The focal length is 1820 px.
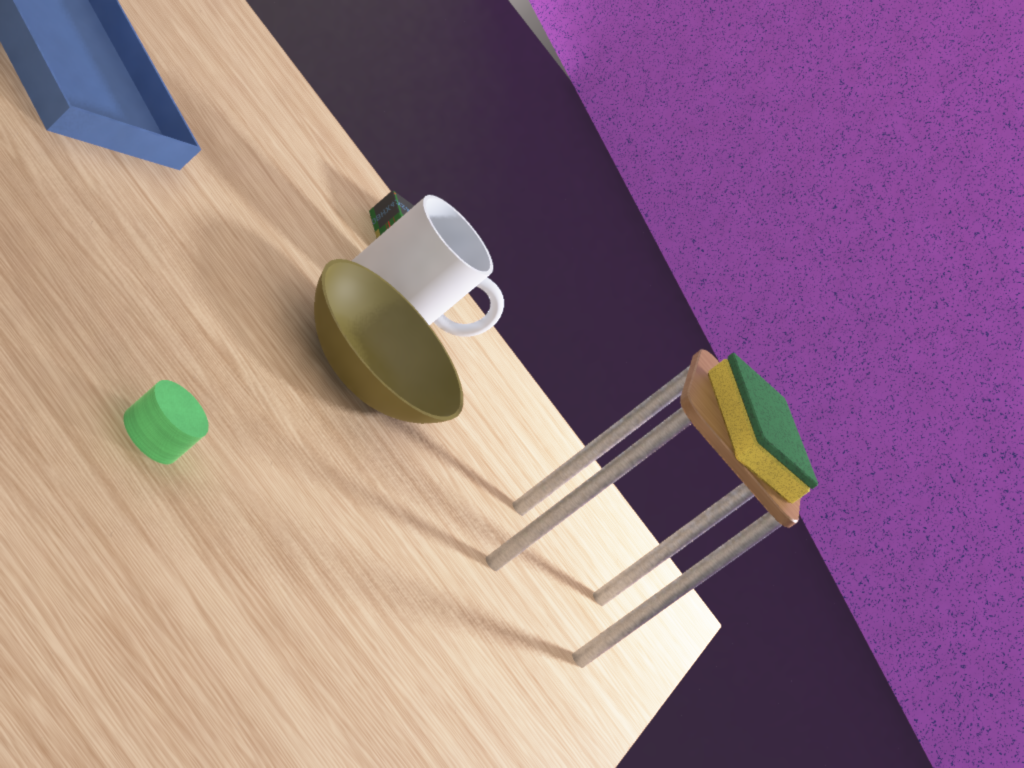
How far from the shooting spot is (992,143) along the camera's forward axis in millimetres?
4834

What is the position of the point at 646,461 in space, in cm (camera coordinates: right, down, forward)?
(30.6, 17.6, 413.2)

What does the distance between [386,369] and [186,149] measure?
211mm

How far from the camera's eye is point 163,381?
3.310 ft

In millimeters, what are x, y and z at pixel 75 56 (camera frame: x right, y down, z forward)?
(-297, -223, 1235)

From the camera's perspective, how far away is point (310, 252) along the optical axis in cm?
134.5

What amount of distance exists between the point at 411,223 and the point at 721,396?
0.918 ft

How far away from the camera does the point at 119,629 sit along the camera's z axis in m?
0.883

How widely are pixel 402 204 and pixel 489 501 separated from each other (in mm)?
290

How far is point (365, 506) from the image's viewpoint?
1.162 metres

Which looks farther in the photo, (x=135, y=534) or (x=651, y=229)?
(x=651, y=229)

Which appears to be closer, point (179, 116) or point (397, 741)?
point (397, 741)

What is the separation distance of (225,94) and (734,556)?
1.767 ft

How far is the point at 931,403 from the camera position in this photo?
15.384 feet

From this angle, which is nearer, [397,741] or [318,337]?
[397,741]

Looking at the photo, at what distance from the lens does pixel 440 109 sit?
180.52 inches

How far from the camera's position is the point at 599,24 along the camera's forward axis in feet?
19.308

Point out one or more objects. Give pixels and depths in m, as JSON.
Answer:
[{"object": "sponge", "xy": [761, 429], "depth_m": 1.178}, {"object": "mug", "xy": [435, 264], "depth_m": 1.341}]
